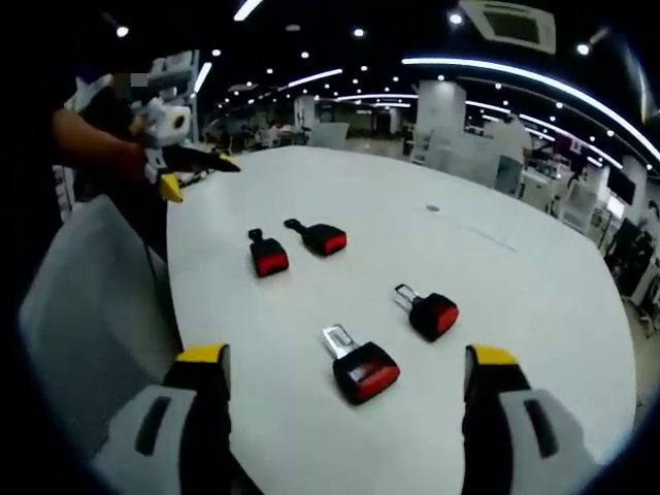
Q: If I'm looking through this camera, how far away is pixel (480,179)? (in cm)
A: About 92.7 cm.
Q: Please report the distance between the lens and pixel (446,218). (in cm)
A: About 50.8 cm.
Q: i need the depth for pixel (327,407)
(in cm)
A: About 15.9 cm.
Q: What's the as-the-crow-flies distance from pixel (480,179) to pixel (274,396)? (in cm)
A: About 123.2 cm.
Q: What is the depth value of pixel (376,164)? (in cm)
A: About 104.6 cm.
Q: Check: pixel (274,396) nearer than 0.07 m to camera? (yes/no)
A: No.
